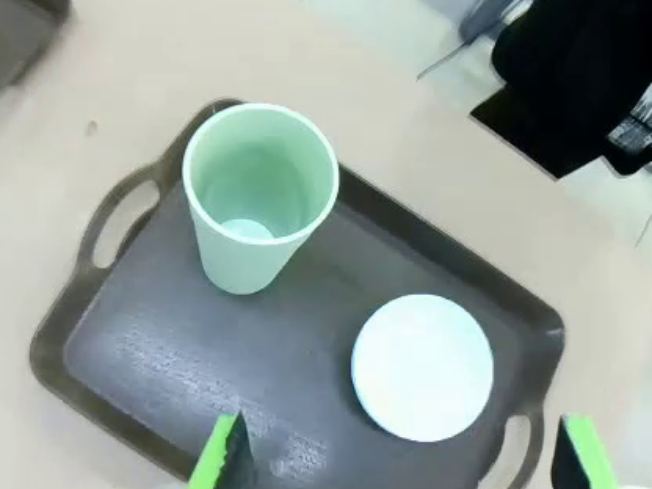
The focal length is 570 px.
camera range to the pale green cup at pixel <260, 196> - 0.430m.
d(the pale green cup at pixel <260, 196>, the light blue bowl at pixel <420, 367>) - 0.178m.
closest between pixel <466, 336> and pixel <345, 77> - Pixel <466, 336>.
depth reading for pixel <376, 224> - 0.504m.
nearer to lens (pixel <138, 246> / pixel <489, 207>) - Pixel <138, 246>.
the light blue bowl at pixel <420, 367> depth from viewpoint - 0.423m.
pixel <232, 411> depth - 0.427m.
